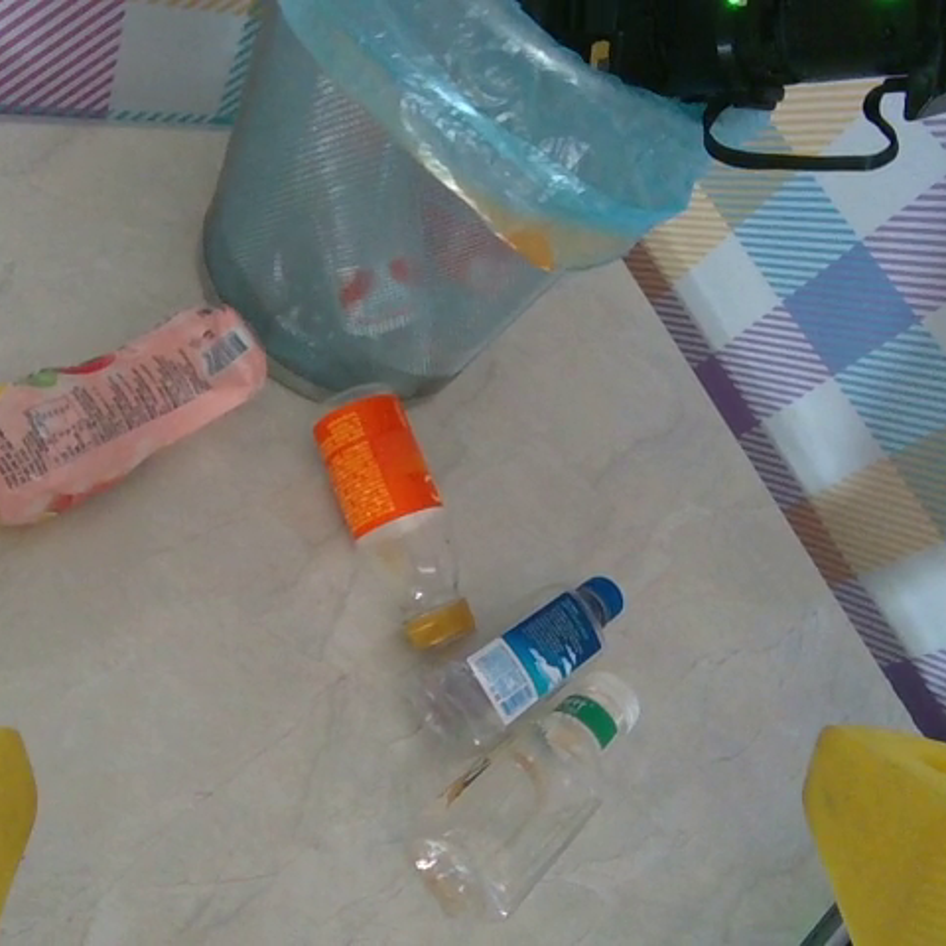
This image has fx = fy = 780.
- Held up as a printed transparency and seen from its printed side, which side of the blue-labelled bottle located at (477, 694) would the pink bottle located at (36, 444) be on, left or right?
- left
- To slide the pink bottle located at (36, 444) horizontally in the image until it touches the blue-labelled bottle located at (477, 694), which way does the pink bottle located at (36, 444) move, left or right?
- right
